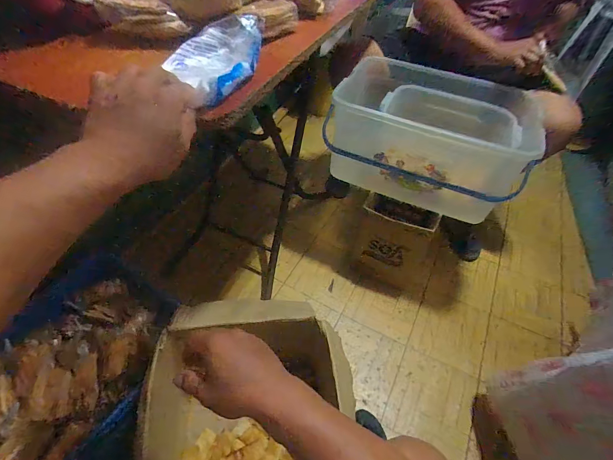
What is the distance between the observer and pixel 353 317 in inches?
38.45

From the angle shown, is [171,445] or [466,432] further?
[466,432]

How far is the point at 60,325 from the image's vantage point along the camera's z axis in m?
0.791

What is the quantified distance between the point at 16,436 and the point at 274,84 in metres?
0.770

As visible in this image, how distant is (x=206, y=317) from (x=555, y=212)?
4.113ft

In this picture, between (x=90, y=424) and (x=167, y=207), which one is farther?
(x=167, y=207)

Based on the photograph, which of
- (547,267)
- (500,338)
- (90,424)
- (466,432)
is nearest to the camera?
(90,424)

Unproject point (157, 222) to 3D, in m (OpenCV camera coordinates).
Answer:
(-0.436, -0.023, 0.949)

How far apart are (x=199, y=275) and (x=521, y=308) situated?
39.55 inches

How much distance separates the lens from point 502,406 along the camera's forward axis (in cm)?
72.1

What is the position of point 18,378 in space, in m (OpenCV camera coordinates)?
(-0.567, 0.293, 0.640)

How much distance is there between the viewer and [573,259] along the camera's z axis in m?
1.077

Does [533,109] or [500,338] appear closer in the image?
[533,109]

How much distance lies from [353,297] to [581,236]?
32.40 inches

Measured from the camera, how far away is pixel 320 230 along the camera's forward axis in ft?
3.697

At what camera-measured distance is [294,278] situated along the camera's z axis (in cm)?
103.9

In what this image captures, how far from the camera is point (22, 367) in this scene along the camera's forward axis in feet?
2.111

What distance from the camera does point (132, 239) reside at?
91.5 cm

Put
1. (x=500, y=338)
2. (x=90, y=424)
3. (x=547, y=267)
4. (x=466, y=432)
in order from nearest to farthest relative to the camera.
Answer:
(x=90, y=424) → (x=466, y=432) → (x=500, y=338) → (x=547, y=267)

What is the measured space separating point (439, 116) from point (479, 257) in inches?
20.13

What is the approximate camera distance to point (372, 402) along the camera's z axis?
0.822m

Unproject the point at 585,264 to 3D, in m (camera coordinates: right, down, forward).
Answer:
(0.898, 0.112, 1.048)

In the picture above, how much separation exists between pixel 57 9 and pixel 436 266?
3.411ft
